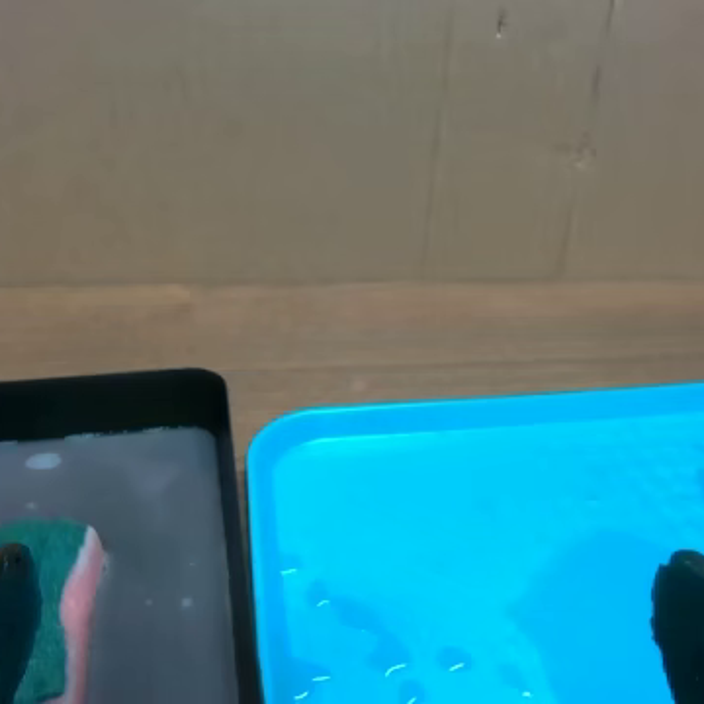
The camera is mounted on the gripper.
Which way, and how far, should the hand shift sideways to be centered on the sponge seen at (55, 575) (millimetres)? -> Measured sideways from the fingers, the position of the sponge seen at (55, 575) is 123 millimeters left.
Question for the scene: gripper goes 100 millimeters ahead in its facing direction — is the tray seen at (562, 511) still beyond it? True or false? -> true
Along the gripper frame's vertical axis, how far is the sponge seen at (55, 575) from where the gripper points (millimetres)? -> For the arm to point straight at the sponge seen at (55, 575), its up/down shift in gripper coordinates is 128 millimeters down.
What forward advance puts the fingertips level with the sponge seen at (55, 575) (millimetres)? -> In the gripper's forward direction, the gap from the tips to the sponge seen at (55, 575) measures 126 millimeters.
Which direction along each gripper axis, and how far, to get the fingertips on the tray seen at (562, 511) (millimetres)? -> Measured from the fingertips in the tool frame, the tray seen at (562, 511) lies 118 millimeters right, 160 millimeters down and 206 millimeters forward.
